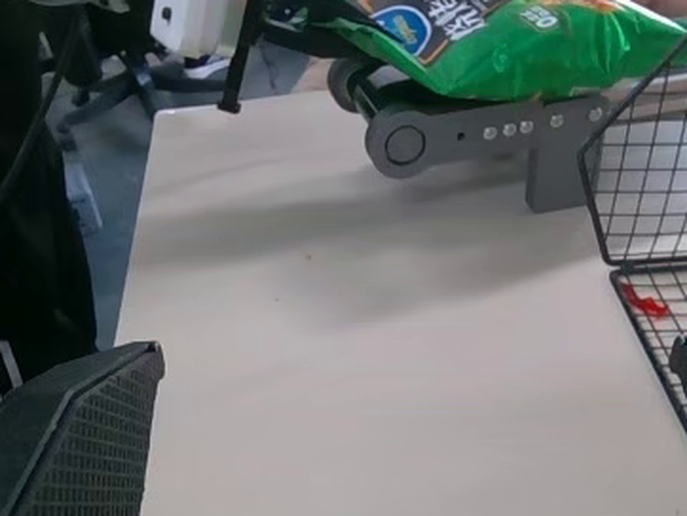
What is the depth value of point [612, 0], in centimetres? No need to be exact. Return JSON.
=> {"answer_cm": 40}
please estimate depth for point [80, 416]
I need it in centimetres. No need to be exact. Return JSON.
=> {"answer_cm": 7}
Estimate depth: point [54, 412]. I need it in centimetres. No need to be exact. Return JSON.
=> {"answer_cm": 7}
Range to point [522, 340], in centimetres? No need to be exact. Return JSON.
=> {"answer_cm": 35}
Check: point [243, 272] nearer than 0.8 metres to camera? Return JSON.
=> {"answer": true}
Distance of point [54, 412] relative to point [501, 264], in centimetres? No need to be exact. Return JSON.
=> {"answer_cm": 35}
